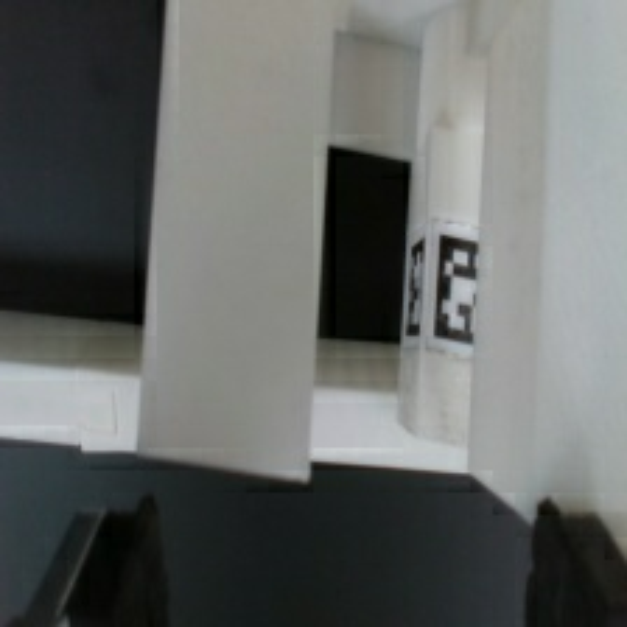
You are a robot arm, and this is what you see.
[request] the depth at pixel column 71, row 482 (centimeters)?
[reply] 22.1
[request] For this image, determine the depth of pixel column 57, row 368. Answer in centimeters.
[reply] 17.9
[request] how far away is pixel column 90, row 82 from the camera in this shot
Answer in centimeters.
[reply] 18.6
[request] Who is nearer to the camera, pixel column 188, row 583 or pixel column 452, row 233?
[reply] pixel column 452, row 233
[request] What's the depth to pixel column 382, row 564 (centimeters)?
[reply] 23.3
[request] Give me the direct distance from pixel column 188, row 583 to pixel column 454, row 494. Answer in centimeters.
[reply] 14.1
[request] Please tell me the depth of pixel column 454, row 494 as seen from the camera. Answer in centimeters.
[reply] 22.5
